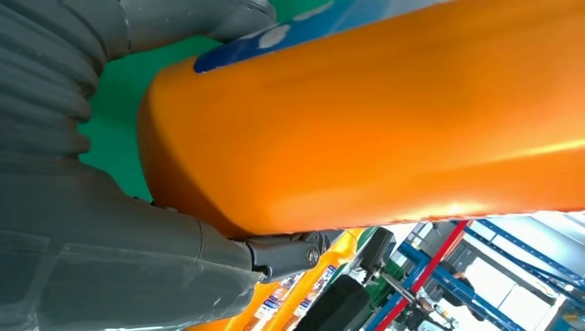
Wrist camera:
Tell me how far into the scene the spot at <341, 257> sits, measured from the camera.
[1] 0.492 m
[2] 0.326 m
1
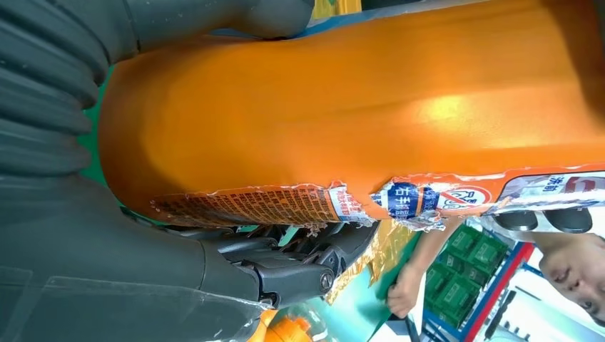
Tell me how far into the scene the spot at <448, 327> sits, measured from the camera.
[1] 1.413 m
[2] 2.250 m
2
